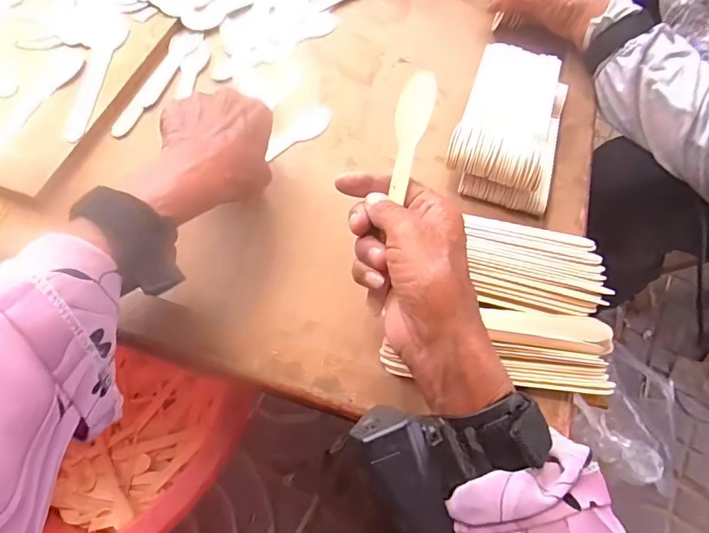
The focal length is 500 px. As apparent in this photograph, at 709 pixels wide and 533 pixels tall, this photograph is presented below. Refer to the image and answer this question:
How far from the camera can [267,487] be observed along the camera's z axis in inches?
27.20

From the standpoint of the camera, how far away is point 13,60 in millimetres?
459

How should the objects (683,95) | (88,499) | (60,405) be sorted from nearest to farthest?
(60,405), (683,95), (88,499)

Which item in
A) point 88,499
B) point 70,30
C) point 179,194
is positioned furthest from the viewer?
point 88,499

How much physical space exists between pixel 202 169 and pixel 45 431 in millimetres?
162

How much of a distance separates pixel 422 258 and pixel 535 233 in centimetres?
20.5

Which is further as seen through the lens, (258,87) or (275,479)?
(275,479)

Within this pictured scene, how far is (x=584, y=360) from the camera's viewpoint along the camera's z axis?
349mm

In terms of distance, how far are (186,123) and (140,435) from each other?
0.503m

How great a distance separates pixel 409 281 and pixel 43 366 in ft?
0.584

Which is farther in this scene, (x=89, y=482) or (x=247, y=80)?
(x=89, y=482)

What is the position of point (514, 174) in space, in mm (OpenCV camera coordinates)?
(132, -76, 409)

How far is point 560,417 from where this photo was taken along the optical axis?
0.342 m

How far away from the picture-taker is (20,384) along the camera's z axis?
8.52 inches

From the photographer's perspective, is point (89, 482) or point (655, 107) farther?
point (89, 482)

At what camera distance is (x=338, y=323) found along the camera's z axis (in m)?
0.373

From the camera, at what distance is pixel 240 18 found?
1.678ft

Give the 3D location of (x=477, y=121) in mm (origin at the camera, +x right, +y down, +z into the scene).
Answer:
(105, -124, 427)

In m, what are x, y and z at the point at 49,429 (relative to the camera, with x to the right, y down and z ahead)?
(-0.143, 0.076, 0.232)

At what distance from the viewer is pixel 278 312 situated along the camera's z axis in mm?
376

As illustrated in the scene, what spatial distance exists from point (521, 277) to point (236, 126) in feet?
0.825

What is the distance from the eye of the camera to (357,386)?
33.8cm

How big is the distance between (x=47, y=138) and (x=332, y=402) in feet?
1.036
